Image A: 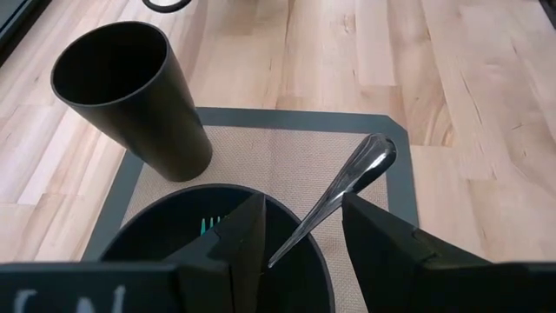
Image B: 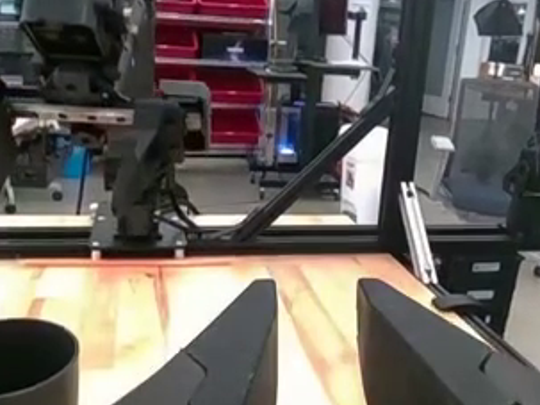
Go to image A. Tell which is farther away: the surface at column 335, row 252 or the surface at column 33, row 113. The surface at column 33, row 113.
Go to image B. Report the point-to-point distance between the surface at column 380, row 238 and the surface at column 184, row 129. About 0.509 m.
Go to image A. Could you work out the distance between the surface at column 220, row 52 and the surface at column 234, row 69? About 0.040 m.
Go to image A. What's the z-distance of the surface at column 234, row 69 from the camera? About 0.349 m.
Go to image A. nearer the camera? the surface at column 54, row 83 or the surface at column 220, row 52 The surface at column 54, row 83.
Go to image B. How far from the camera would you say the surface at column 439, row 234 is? About 0.884 m.
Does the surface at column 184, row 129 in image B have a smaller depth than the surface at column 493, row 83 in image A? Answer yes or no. No.
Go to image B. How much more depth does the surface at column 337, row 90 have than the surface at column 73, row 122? About 3.781 m.
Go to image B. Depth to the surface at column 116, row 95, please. About 0.398 m.
